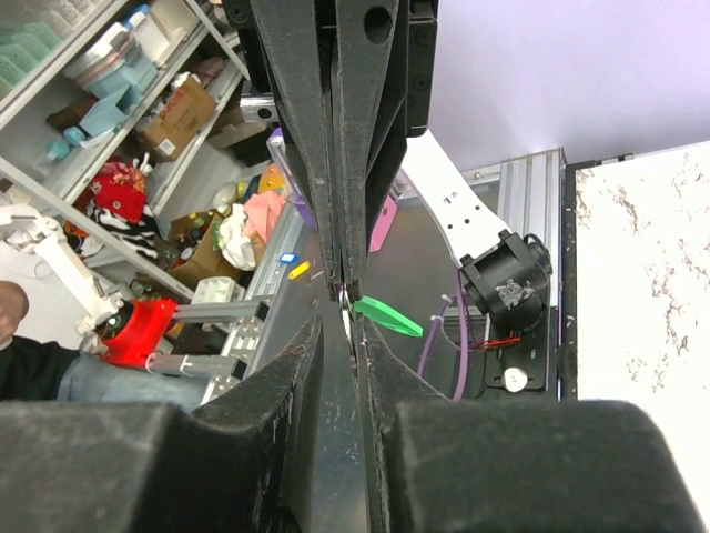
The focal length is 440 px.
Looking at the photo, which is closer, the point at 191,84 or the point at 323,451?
the point at 323,451

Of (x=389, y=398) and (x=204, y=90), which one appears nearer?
(x=389, y=398)

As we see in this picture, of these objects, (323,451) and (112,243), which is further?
(112,243)

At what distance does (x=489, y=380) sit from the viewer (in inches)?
20.66

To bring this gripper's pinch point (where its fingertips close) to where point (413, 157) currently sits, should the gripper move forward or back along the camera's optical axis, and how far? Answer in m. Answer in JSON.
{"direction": "forward", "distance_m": 0.321}

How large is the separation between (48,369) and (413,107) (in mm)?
1048

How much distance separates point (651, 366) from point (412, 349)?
11.14 inches

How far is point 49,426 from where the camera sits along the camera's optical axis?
0.109 ft

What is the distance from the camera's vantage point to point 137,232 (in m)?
1.840

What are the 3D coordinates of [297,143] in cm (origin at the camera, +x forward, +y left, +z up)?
(13.6, 1.9, 3.9)

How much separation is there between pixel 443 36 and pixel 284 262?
0.499m

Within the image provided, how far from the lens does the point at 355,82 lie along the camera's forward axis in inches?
4.96

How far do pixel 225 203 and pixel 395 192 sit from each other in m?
1.933

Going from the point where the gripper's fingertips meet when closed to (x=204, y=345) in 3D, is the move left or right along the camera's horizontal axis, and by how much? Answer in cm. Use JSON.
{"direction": "left", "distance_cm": 29.9}

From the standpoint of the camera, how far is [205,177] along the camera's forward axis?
8.596 feet

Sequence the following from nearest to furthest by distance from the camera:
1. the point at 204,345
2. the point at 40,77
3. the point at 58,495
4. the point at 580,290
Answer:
the point at 58,495 → the point at 580,290 → the point at 204,345 → the point at 40,77

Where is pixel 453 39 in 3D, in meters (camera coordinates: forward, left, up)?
(0.574, -0.127, 0.305)

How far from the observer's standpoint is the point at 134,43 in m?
1.931

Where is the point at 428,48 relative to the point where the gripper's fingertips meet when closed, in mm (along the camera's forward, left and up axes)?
(6, -31, 99)

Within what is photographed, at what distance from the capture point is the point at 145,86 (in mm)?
1976

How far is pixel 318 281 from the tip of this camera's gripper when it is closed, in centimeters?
65.3

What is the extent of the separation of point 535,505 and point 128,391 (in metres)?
0.991

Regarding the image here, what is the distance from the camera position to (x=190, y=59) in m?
2.433

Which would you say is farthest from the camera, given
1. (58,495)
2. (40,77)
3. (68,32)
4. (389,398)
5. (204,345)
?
(68,32)

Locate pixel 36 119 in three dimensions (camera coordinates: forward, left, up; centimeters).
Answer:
(193.5, 144.8, 67.2)

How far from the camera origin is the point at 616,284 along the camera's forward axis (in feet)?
1.698

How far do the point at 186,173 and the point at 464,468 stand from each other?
2739 millimetres
